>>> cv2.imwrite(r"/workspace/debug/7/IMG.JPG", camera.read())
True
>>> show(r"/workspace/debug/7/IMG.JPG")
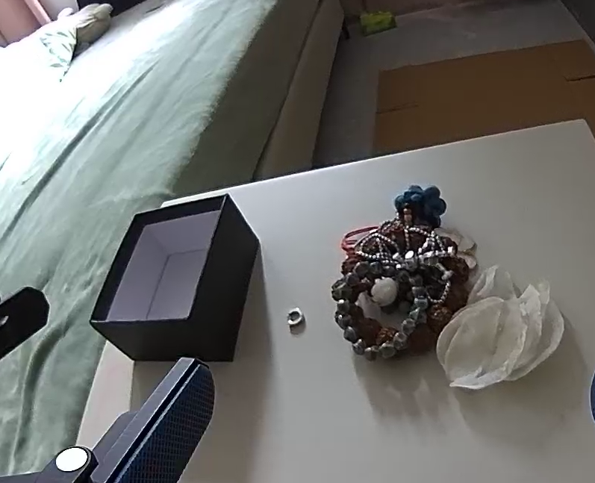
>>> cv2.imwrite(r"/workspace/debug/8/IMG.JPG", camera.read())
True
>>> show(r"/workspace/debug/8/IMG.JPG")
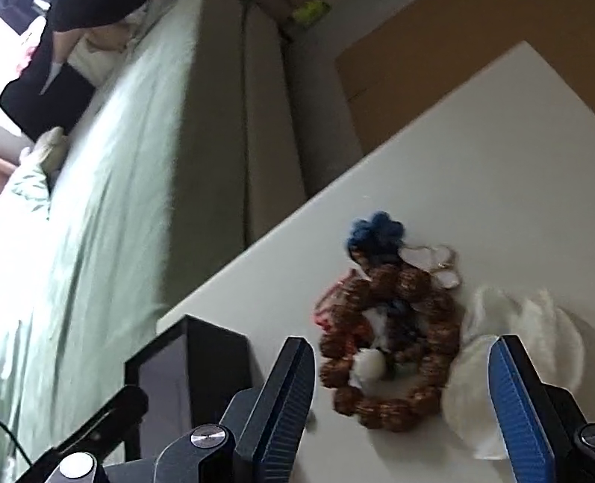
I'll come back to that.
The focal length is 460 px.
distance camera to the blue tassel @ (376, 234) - 11.0 in.
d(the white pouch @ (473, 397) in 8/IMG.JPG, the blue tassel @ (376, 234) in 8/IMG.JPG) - 4.7 in.
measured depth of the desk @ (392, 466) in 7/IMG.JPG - 9.3 in.
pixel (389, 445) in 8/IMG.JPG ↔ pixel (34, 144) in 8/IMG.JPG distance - 81.0 in.
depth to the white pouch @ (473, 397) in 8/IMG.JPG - 7.7 in.
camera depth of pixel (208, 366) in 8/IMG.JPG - 12.5 in.
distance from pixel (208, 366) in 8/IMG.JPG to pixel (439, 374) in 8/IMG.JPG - 6.7 in.
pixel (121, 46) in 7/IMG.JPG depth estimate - 48.3 in.
